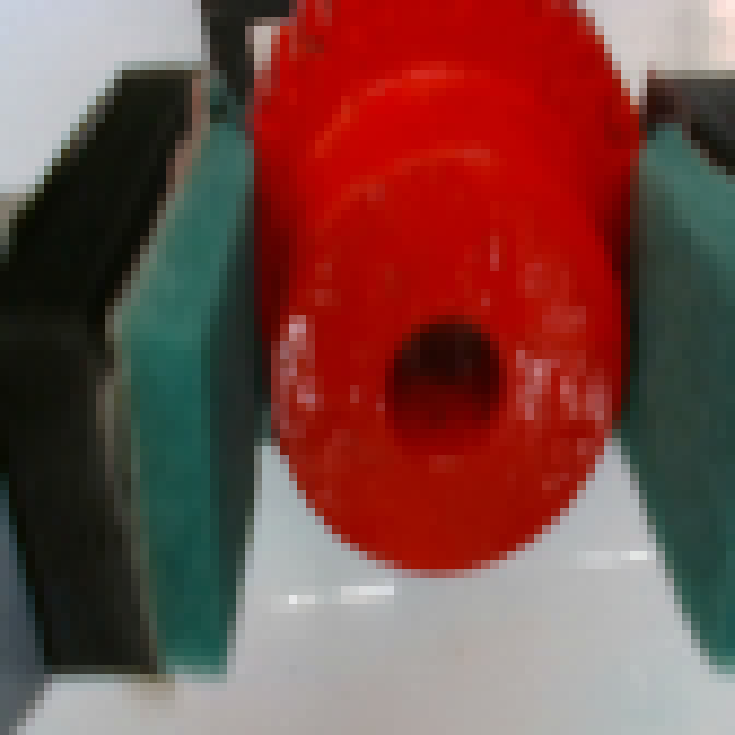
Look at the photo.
Please report the distance between the lens and point 660,634.
0.384 m.
Please report the distance between the lens and point 424,634.
0.380 m.
Please report the distance between the lens and point 371,616.
0.377 m.
